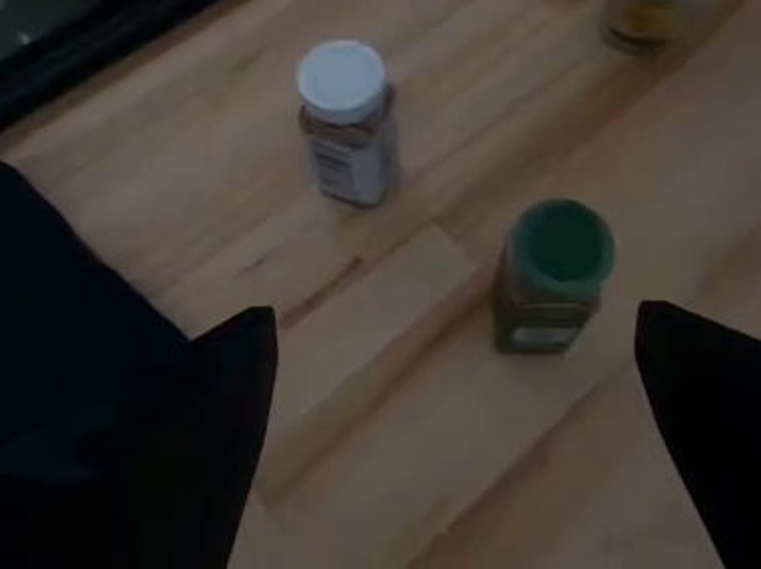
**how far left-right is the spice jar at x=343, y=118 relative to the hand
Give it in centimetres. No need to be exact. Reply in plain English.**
Maybe 4 cm left.

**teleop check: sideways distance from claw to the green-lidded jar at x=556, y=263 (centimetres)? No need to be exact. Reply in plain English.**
Around 6 cm right.

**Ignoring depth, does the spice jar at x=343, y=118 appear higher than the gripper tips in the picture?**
Yes.

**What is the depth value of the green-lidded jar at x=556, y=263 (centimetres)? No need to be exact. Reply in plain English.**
Maybe 28 cm.

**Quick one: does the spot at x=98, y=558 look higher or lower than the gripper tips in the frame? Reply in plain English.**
In the frame, the spot at x=98, y=558 appears lower than the gripper tips.

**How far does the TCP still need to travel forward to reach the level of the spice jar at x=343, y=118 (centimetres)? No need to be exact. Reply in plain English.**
23 cm.

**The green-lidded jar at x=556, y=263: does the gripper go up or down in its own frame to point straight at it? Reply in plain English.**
Move the gripper down.

